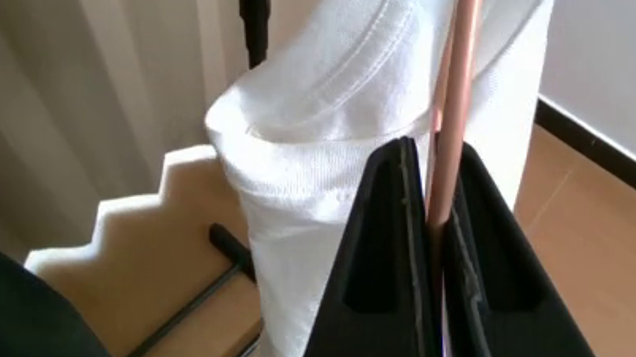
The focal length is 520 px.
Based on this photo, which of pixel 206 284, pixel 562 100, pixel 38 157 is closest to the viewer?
pixel 38 157

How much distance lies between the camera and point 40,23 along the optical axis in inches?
34.85

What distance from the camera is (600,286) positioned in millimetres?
1293

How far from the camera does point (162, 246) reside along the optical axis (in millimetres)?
1273

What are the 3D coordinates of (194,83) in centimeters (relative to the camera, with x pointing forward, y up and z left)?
(122.7, 21.8, 28.0)

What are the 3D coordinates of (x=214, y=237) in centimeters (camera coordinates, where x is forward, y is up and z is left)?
(128.3, -14.2, 24.5)

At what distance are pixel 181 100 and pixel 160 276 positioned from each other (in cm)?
40.9

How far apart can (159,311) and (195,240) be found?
0.187 meters

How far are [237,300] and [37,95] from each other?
57.7 cm

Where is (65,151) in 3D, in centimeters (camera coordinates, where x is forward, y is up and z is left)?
(110.5, 5.4, 50.3)

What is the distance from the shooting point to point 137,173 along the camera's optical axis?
125.0 cm

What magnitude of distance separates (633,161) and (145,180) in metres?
1.341

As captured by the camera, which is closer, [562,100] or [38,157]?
[38,157]

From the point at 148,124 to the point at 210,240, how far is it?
30.6 centimetres

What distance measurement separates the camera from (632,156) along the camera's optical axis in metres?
1.420

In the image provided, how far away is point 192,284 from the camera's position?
1.224 metres

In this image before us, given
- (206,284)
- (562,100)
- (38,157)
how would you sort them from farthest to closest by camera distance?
(562,100), (206,284), (38,157)

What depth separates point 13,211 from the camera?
1053 millimetres

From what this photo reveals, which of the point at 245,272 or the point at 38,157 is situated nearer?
the point at 38,157

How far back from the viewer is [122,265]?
48.62 inches

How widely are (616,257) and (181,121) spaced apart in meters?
1.210

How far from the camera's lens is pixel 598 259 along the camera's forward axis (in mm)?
1340
